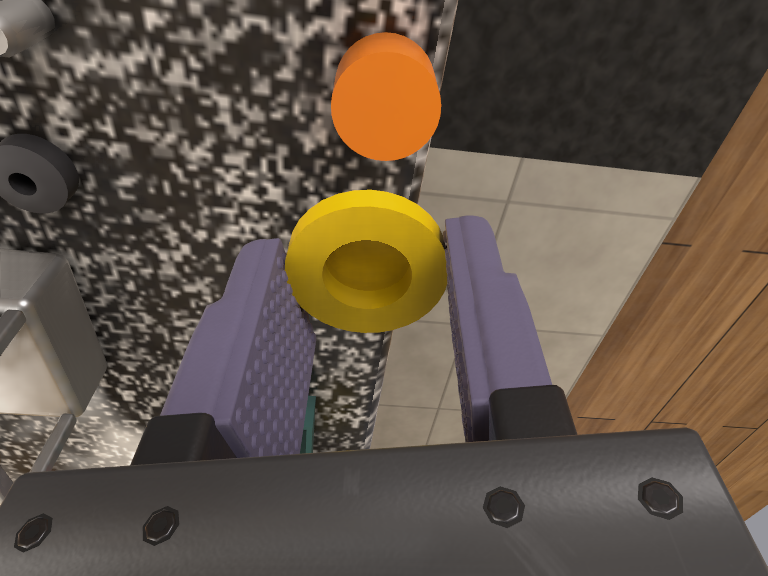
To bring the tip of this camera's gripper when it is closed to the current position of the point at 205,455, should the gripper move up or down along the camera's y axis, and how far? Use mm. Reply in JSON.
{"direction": "down", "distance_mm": 27}

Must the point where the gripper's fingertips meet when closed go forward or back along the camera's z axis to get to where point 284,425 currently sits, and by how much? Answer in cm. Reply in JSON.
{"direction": "back", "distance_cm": 2.2}

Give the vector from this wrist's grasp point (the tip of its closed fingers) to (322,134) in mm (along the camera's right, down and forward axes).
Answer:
(-26, -71, 100)

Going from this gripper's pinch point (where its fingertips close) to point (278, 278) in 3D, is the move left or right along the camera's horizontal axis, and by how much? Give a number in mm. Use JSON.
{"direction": "left", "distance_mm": 22}

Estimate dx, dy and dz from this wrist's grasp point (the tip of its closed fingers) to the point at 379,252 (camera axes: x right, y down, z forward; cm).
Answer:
(0.2, -0.8, -0.6)

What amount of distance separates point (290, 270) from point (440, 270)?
3.6 centimetres

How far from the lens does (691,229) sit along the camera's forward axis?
141.7cm

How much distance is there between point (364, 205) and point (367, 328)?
0.04m

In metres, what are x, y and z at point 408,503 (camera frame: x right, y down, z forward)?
(0.003, 0.026, 0.061)

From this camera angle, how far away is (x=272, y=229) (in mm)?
267

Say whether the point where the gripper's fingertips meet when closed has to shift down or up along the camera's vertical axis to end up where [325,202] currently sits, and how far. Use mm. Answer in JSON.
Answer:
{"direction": "up", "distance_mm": 19}

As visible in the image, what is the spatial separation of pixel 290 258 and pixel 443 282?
1.48 inches

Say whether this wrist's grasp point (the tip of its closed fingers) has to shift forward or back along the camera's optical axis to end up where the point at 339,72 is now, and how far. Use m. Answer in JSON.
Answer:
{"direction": "forward", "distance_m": 0.065}

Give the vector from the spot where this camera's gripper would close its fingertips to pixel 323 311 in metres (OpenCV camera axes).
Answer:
(-0.013, 0.007, -0.003)

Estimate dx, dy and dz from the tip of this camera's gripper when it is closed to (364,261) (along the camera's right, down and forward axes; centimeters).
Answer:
(-0.2, -0.6, -0.5)

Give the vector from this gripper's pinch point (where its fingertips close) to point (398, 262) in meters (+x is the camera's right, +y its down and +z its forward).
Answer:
(0.007, -0.006, -0.004)

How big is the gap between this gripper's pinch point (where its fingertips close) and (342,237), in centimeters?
2.2

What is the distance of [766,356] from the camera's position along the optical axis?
1.79 metres

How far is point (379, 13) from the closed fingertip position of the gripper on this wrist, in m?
0.13

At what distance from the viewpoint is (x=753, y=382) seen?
189.4 centimetres
